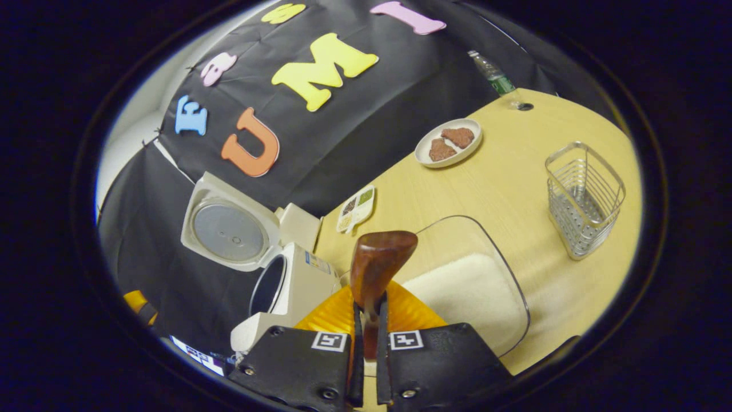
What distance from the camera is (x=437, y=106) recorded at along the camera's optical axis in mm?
521

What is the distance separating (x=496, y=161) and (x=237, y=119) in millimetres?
954

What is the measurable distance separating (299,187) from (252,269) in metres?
0.46

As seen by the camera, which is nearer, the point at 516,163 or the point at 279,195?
the point at 516,163

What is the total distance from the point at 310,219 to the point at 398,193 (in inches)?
14.62

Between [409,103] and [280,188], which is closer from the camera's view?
[409,103]

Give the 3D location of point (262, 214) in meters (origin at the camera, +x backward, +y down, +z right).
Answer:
(-0.322, 0.010, -0.205)

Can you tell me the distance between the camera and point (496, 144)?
0.31 meters

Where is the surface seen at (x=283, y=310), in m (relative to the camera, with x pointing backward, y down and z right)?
(-0.189, 0.148, -0.107)

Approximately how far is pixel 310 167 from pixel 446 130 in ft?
1.75

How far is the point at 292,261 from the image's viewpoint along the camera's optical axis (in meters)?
0.29

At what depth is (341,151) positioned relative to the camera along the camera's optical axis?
2.179 ft

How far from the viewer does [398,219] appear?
419 millimetres

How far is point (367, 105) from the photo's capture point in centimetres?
55.2

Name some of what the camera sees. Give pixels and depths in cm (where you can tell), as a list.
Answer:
- rice [462,288]: 19.8 cm
- chopstick holder [583,198]
- wooden spoon [378,264]: 8.1 cm

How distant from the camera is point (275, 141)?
2.127 feet

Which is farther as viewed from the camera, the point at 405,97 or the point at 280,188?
the point at 280,188

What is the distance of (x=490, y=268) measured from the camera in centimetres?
19.0
